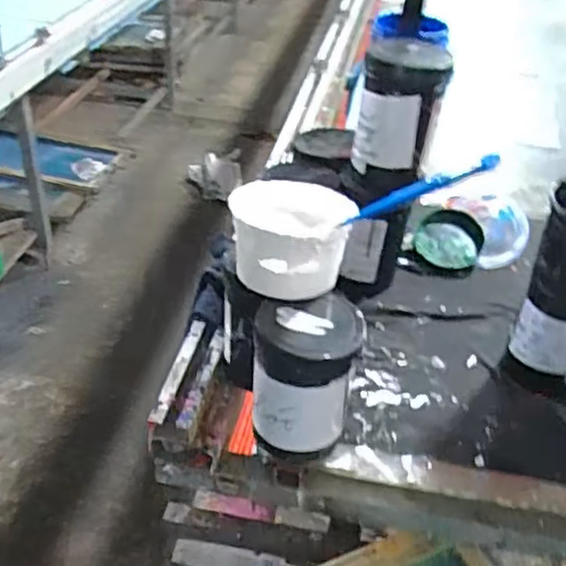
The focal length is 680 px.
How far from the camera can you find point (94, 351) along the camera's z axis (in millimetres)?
2202

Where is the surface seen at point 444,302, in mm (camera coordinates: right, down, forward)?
(250, 36, 1070)

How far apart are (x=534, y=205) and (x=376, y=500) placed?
35.00 inches

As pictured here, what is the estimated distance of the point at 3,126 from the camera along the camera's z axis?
2682mm

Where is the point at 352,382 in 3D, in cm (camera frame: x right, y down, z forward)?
(8.9, 12.9, 86.3)

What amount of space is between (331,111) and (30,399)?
1.177 meters

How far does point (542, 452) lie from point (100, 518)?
1222 mm

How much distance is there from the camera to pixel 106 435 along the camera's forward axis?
185.9 cm

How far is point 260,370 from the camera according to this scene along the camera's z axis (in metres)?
0.692

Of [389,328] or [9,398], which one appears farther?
[9,398]

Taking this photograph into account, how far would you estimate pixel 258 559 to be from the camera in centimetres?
92.6

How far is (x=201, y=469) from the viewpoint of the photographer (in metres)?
0.787

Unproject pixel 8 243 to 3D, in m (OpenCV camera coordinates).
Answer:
(-0.967, -0.130, 2.394)

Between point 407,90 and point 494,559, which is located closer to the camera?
point 494,559

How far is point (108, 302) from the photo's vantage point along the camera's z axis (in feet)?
8.009

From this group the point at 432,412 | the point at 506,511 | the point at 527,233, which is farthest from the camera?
the point at 527,233

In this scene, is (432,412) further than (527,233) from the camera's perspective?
No

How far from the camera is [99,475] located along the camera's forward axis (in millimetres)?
1734

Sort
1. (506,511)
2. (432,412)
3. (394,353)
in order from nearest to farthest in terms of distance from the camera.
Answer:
(506,511), (432,412), (394,353)

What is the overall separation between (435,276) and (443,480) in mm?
440

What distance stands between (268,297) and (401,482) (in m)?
0.256

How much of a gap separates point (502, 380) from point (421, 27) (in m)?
0.506

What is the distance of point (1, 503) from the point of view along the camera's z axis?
169.1 cm
